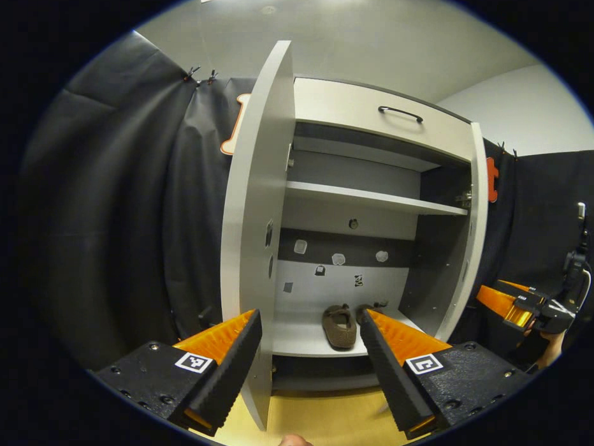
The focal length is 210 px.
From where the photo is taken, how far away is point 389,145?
1.341 feet

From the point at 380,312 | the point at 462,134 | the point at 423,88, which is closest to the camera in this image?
the point at 462,134

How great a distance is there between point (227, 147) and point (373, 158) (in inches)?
19.65

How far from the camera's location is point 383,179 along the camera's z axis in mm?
624

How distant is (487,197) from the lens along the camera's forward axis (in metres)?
0.331

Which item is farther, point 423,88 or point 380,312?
point 423,88

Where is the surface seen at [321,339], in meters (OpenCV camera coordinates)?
(0.059, 0.356, 0.463)

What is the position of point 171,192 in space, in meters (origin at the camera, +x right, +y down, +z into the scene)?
(-0.432, -0.117, 0.597)

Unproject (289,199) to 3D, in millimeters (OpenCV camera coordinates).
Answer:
(-24, -84, 638)

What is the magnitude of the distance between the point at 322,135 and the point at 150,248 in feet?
2.077

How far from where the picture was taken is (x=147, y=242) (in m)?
0.521

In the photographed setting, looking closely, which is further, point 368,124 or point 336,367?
point 336,367

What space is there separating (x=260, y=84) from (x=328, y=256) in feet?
1.956

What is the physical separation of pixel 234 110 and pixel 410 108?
0.624 m

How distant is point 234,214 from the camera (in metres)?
0.132

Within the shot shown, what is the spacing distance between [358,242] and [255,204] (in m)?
0.550

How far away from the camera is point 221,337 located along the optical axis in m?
0.098

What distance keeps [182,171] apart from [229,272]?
2.091 ft

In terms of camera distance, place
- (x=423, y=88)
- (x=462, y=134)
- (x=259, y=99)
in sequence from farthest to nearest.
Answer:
(x=423, y=88), (x=462, y=134), (x=259, y=99)

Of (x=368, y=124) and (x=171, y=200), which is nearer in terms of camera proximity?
(x=368, y=124)

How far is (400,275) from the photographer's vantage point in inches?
25.80

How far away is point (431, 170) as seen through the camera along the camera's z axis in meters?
0.547

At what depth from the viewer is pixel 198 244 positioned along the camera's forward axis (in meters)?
0.654
